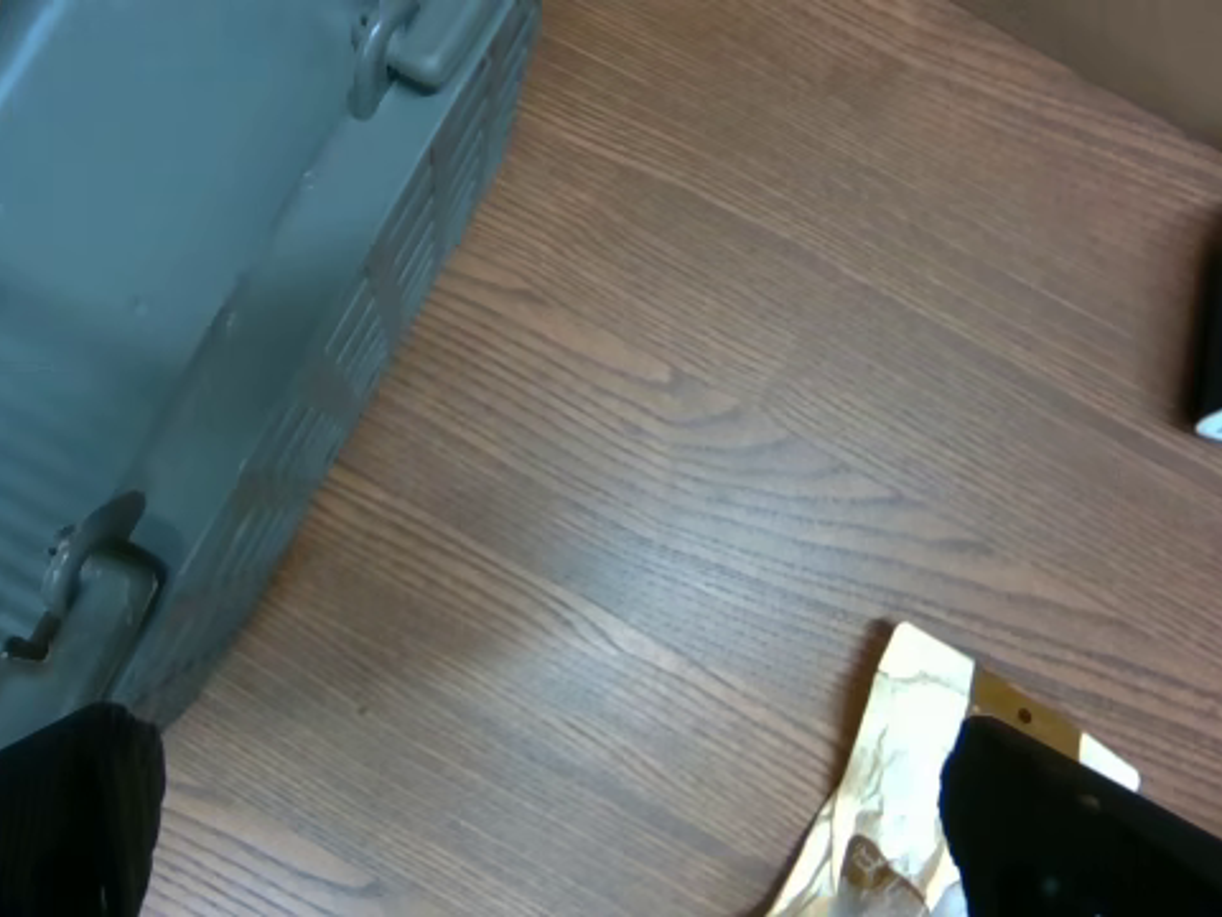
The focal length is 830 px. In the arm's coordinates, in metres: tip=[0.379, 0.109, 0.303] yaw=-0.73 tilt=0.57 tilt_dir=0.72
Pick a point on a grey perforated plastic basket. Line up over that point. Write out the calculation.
Grey perforated plastic basket: at (98, 212)
Going straight down, the gripper lands at: (493, 598)
Error right in the picture ≈ -0.195 m
Error up in the picture ≈ 0.185 m
Picture right, in the arm's axes = (cos(yaw), sin(yaw)) = (cos(-0.73), sin(-0.73)) = (0.745, -0.667)
Picture up, in the arm's axes = (-sin(yaw), cos(yaw)) = (0.667, 0.745)
Move = error right × picture right + error up × picture up = -0.195 × (0.745, -0.667) + 0.185 × (0.667, 0.745) = (-0.022, 0.268) m
New position = tip + move = (0.379, 0.109) + (-0.022, 0.268) = (0.357, 0.377) m
Length of the move = √((-0.022)² + 0.268²) = 0.269 m
Lined up before the move (within 0.02 m)? 0.269 ≥ 0.02, so no
